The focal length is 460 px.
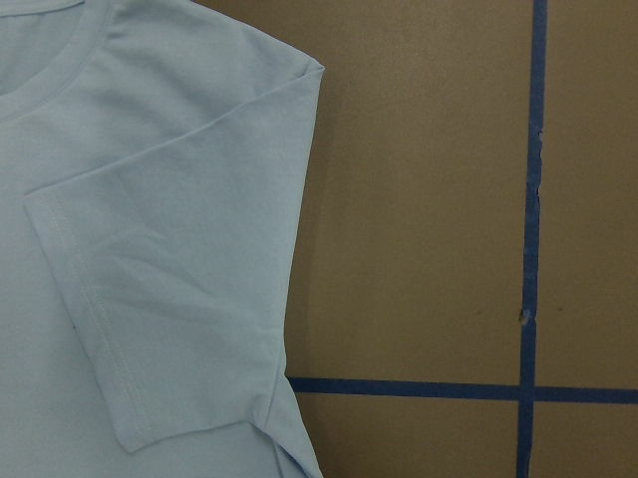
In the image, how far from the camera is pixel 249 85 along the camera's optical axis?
1.013 ft

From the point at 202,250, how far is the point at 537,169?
0.231 m

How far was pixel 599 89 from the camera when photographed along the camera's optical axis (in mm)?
316

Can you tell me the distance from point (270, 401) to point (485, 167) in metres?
0.209

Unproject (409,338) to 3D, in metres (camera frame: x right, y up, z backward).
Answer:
(0.059, -0.067, -0.306)

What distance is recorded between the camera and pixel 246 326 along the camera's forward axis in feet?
0.978

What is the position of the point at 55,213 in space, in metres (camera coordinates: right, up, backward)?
(-0.175, 0.016, -0.304)

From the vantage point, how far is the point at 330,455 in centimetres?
30.2

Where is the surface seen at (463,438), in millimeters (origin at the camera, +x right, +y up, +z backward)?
(94, -133, -304)

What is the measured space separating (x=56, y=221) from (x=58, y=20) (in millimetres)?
137

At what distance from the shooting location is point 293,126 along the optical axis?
307 millimetres

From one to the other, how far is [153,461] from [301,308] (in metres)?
0.137

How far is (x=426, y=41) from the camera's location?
31.5cm

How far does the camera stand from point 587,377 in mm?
307

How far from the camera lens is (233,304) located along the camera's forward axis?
30.0cm

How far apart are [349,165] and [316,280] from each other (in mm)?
80

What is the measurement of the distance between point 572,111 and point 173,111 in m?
0.271

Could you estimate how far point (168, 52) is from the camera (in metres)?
0.310
